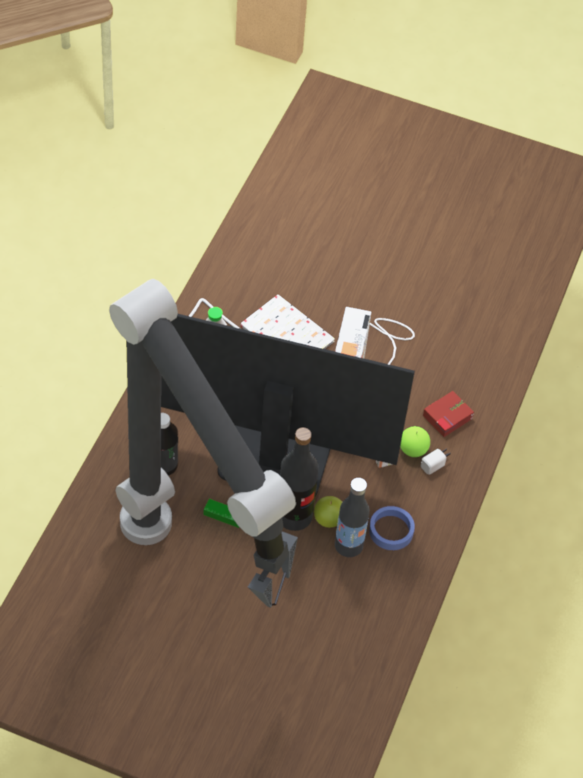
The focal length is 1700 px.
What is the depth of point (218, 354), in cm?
341.3
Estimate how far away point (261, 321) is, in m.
3.870
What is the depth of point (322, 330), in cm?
386.6
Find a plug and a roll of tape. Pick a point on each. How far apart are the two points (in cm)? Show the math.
Plug: pixel (433, 461), depth ≈ 363.9 cm
Roll of tape: pixel (397, 513), depth ≈ 358.5 cm
Difference in the image plane ≈ 13.5 cm
Depth difference = 363.9 − 358.5 = 5.4 cm
Total distance = √(difference in the image plane² + depth difference²) = √(13.5² + 5.4²) = 14.5 cm
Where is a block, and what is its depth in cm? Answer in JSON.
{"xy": [219, 512], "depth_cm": 354.9}
